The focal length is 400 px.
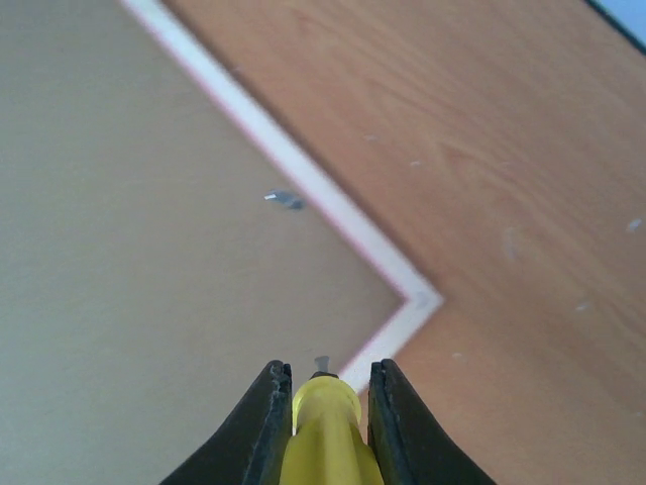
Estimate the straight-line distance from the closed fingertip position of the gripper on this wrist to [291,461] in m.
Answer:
0.023

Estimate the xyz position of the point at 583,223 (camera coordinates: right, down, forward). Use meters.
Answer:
(0.191, -0.012, 0.285)

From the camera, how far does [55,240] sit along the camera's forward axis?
230 millimetres

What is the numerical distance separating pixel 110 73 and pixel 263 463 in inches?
10.70

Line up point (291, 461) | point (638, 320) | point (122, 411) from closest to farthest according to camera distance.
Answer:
point (291, 461) → point (122, 411) → point (638, 320)

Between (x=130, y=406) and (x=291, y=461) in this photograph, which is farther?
(x=130, y=406)

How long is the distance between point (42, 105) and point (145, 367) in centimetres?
17.4

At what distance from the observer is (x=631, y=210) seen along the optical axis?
0.963ft

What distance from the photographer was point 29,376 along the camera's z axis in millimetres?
215

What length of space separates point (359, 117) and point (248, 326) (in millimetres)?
158

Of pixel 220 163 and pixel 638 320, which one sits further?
pixel 638 320

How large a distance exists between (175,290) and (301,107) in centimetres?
14.5

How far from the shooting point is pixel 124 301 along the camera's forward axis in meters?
0.230

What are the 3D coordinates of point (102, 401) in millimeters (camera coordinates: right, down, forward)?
(-123, 90, 218)

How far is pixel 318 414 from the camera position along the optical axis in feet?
0.296

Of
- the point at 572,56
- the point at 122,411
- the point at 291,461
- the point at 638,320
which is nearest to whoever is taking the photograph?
the point at 291,461

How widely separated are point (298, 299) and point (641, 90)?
0.324 meters

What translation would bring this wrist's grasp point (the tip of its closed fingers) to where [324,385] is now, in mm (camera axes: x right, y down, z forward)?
(-1, 6, 8)

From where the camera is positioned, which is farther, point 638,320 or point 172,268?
point 638,320

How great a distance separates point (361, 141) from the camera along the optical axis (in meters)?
0.271

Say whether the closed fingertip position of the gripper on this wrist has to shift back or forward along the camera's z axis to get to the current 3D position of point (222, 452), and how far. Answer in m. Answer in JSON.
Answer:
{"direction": "back", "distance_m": 0.041}

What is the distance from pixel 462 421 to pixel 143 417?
0.624 ft

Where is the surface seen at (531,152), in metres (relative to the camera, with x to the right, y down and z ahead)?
(0.154, -0.065, 0.290)

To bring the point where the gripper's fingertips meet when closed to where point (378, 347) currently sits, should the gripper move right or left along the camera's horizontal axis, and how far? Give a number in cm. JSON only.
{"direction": "right", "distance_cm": 3.3}

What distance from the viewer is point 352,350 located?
9.59 inches

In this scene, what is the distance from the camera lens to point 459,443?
0.243 metres

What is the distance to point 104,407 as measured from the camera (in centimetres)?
21.8
